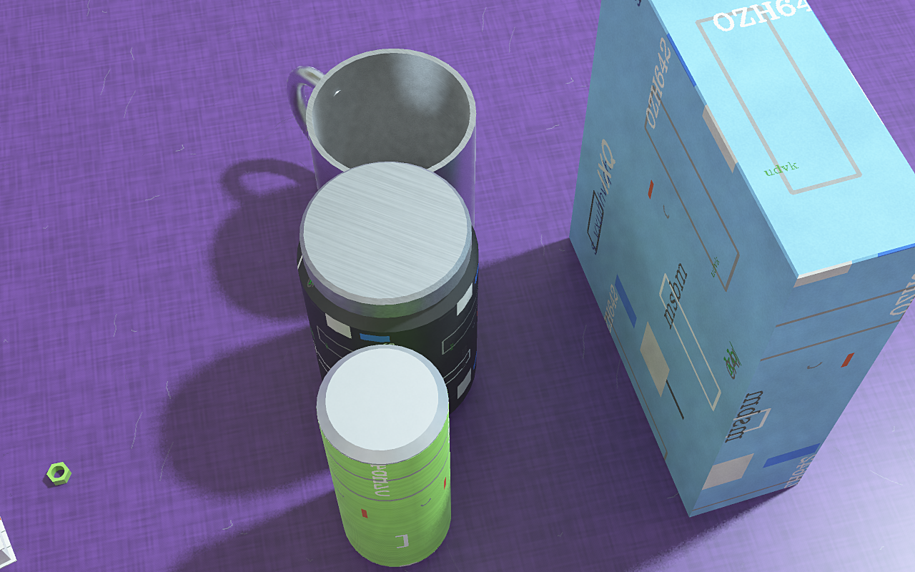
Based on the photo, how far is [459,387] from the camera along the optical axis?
23.79 inches

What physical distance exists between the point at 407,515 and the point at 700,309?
0.502 feet

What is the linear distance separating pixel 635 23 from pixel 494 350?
215mm

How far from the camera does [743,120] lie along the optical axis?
0.438 metres

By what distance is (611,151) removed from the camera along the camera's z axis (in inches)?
22.23

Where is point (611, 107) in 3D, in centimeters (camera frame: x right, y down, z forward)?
(7.0, -8.1, 54.8)

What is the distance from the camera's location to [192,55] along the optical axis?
75.4cm

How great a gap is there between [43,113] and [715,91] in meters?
0.448

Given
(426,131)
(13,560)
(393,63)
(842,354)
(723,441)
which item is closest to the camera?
(842,354)

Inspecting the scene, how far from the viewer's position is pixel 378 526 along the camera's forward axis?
53.4cm

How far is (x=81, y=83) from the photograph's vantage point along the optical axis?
2.435 feet

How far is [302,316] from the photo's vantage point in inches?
25.85

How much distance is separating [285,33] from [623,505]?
36.7 centimetres

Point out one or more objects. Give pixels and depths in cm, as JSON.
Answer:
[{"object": "nut", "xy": [56, 468], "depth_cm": 60.9}]

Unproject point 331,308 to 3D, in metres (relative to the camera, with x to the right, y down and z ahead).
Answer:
(-0.055, 0.010, 0.528)

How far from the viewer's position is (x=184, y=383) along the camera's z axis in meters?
0.636

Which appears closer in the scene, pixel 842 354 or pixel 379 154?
pixel 842 354

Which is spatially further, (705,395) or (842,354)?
(705,395)
